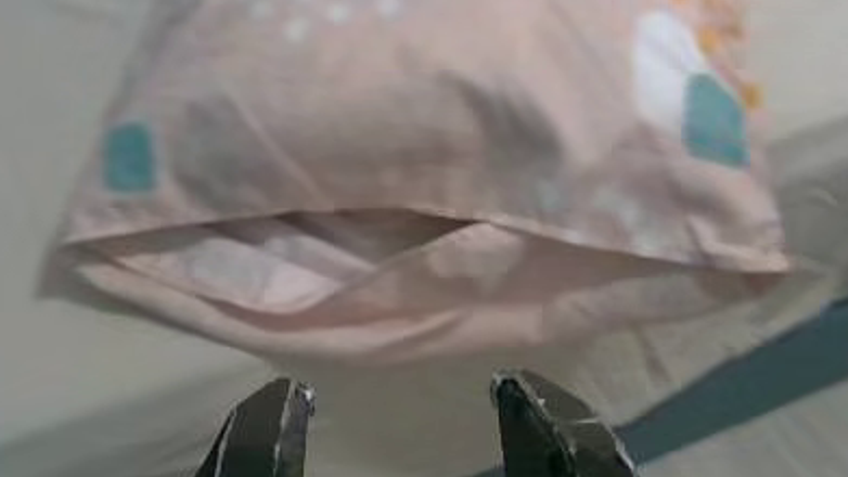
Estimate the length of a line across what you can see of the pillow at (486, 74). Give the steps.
Physical size ~ 37.2 cm
Endpoints: (131, 74), (744, 74)
Apparent size = 744 - 131 = 613 px
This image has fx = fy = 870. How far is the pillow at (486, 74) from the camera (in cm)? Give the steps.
Distance = focal length * physical size / apparent size = 870 * 37.2 / 613 = 52.8 cm
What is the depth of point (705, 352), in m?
0.730
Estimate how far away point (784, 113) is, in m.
0.590
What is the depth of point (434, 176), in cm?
50.1
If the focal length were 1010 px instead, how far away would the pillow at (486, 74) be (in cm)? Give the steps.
Distance = focal length * physical size / apparent size = 1010 * 37.2 / 613 = 61.3 cm
